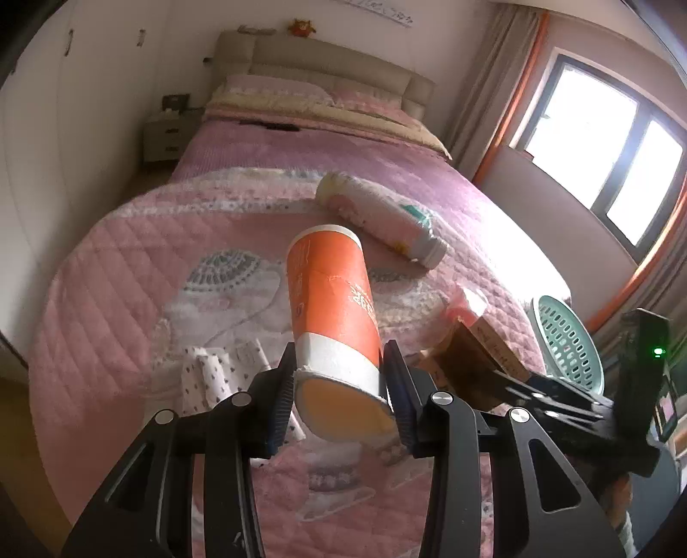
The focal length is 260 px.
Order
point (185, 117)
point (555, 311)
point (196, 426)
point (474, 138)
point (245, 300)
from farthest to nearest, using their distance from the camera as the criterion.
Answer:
point (474, 138)
point (185, 117)
point (555, 311)
point (245, 300)
point (196, 426)

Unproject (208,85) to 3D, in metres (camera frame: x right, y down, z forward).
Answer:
(-1.069, -1.561, 1.424)

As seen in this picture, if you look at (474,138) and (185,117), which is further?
(474,138)

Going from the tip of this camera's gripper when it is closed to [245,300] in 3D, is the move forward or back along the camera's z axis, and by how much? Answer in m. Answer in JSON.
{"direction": "forward", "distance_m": 0.080}

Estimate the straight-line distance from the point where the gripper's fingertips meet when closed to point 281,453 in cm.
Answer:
8.4

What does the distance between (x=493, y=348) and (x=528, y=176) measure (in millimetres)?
2184

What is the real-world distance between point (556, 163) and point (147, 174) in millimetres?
3186

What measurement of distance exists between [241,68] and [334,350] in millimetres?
2131

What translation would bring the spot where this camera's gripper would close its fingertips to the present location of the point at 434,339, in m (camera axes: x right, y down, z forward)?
(0.088, 0.019, 0.112)

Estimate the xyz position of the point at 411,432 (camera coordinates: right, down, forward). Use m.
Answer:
(0.020, 0.043, 0.066)

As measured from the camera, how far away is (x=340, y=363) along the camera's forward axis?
9.0cm

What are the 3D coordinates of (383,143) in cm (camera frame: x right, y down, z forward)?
(24.7, -90.1, 151.0)

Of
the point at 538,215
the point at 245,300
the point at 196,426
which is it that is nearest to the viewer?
the point at 196,426

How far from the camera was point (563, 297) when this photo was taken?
3.059 ft

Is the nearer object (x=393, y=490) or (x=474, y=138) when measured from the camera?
(x=393, y=490)

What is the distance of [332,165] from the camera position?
0.967m

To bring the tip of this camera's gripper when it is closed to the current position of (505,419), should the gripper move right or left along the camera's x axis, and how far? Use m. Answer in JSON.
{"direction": "right", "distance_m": 0.051}

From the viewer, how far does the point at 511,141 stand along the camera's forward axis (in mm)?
1752

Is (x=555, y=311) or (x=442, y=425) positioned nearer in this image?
(x=442, y=425)

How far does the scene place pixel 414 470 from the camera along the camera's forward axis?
0.503ft

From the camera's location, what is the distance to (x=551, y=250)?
1.526 meters

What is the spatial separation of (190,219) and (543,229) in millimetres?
2180

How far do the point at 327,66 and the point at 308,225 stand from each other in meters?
2.019

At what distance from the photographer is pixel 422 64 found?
5.685ft

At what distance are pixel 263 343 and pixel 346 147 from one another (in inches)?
49.32

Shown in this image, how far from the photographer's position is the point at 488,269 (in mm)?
359

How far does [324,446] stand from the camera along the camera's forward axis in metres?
0.152
